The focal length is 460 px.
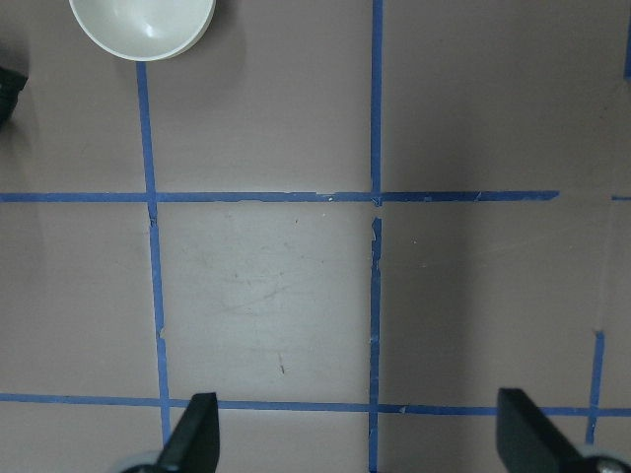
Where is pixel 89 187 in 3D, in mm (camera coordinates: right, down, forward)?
(-245, -54, 489)

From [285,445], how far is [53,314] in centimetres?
30.3

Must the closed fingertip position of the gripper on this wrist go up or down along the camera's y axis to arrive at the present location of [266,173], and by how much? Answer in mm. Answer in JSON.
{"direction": "up", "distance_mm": 125}

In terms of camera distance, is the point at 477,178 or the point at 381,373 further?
the point at 381,373

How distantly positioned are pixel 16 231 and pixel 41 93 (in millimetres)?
153

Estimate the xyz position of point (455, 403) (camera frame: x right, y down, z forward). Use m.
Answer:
(0.152, 0.184, 0.509)

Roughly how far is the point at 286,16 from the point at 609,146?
0.344 metres

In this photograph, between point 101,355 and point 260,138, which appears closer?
point 260,138

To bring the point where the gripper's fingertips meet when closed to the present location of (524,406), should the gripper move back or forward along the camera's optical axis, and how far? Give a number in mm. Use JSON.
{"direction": "back", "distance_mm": 30}

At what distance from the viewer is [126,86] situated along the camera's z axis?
469 millimetres

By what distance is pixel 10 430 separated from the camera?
0.545m

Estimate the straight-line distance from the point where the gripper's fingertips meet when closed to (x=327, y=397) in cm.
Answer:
37.6

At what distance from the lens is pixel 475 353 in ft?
1.631

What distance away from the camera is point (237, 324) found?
0.507 metres

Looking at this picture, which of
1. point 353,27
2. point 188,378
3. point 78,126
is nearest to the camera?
point 353,27

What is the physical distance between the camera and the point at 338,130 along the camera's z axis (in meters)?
0.465

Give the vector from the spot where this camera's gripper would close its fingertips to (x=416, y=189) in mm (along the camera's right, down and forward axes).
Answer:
(89, -108, 310)

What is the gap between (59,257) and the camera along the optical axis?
1.655 ft

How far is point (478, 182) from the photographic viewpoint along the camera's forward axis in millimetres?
465

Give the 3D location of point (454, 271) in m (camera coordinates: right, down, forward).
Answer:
(0.143, 0.035, 0.483)

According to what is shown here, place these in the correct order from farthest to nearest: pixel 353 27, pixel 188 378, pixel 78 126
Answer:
pixel 188 378, pixel 78 126, pixel 353 27

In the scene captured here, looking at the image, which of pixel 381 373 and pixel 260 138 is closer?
pixel 260 138

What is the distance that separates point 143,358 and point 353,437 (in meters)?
0.256

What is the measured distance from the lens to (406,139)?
463 millimetres

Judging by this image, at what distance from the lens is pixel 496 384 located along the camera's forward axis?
0.502 meters

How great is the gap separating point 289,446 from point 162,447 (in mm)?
151

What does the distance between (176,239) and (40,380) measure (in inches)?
9.47
